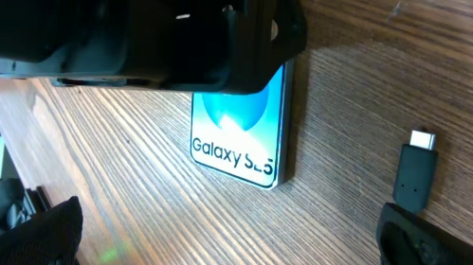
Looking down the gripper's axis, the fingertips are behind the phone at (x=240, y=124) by 0.079 meters.
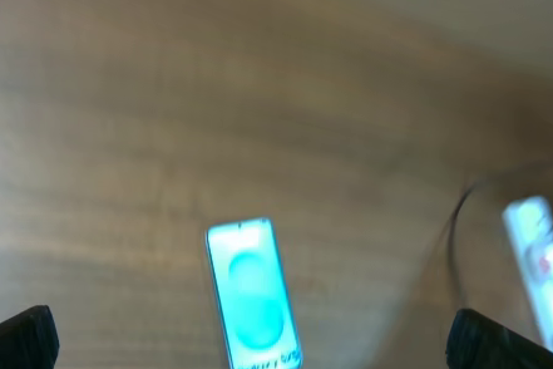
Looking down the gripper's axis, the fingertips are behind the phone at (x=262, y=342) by 0.206 meters.
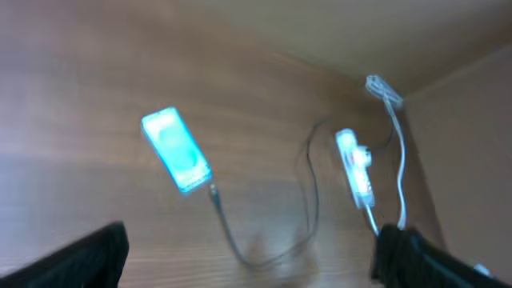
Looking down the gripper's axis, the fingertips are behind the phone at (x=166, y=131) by 0.364 meters.
